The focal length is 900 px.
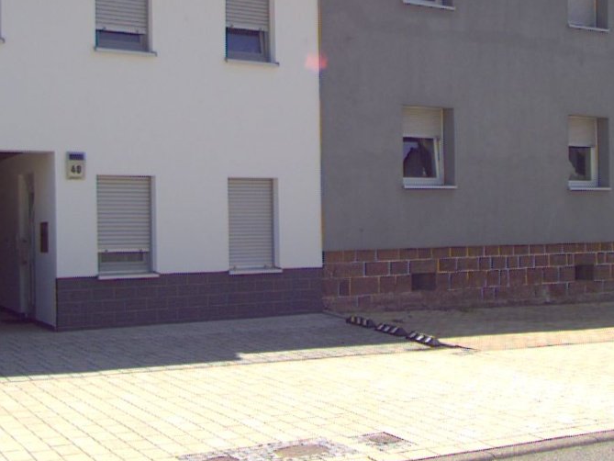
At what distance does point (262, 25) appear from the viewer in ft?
43.6

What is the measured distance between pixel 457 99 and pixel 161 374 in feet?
27.5

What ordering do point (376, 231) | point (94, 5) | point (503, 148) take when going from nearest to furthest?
point (94, 5) → point (376, 231) → point (503, 148)

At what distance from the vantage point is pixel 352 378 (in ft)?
27.1

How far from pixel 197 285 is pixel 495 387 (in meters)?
5.65

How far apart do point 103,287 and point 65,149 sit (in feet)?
5.95

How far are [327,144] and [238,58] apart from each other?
1872 millimetres

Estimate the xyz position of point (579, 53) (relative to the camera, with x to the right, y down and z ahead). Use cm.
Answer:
(496, -311, 1658)

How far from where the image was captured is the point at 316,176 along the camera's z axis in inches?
534

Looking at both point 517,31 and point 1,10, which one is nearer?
point 1,10

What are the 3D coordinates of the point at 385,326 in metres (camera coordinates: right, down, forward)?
(1.01, 1.19, 11.75)

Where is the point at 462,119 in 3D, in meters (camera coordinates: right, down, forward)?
(2.57, -1.76, 15.04)

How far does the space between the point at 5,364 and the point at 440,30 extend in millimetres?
9021

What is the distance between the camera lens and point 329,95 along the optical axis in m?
13.7

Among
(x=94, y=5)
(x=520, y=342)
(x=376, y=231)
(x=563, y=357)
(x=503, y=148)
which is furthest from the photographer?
(x=503, y=148)

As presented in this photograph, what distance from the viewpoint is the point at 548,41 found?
16153mm

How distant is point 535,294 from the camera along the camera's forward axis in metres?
16.2

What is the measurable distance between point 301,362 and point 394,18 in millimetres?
6944

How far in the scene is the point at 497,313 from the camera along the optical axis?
13617 mm

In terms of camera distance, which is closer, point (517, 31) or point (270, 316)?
point (270, 316)

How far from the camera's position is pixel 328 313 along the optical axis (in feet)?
42.4

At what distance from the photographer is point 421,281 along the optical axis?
49.5 ft

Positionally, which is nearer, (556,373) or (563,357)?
(556,373)
